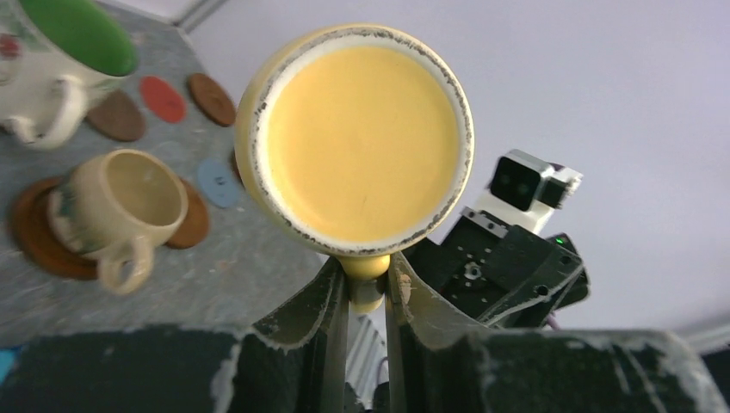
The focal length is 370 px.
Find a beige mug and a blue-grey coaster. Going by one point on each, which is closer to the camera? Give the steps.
Beige mug: pixel (117, 206), depth ≈ 31.2 cm
Blue-grey coaster: pixel (216, 185), depth ≈ 58.9 cm
Comparison: 31.2 < 58.9
Closer to the camera: beige mug
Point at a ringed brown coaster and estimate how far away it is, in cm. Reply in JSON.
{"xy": [191, 234], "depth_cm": 48.5}
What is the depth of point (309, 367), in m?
0.05
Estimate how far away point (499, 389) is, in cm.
3.0
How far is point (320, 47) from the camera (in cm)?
8.8
